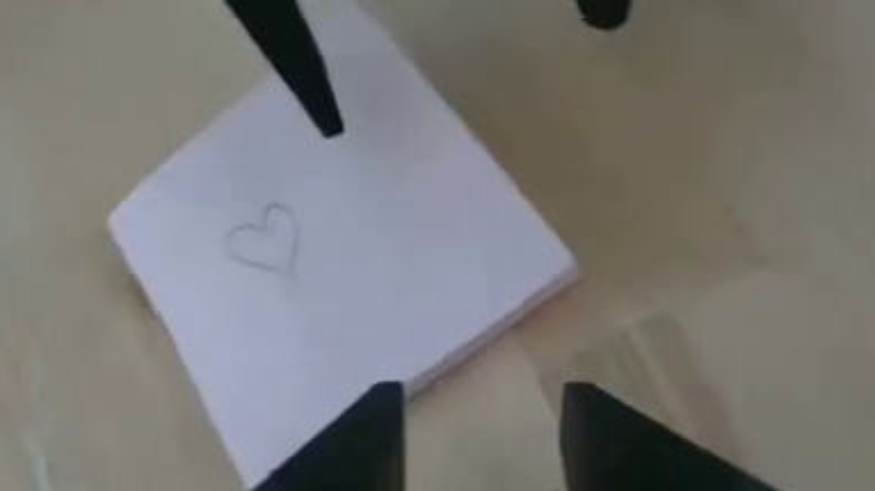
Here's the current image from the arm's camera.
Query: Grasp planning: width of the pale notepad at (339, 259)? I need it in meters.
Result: 0.073 m
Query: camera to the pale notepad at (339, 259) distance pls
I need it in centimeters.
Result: 14.2 cm
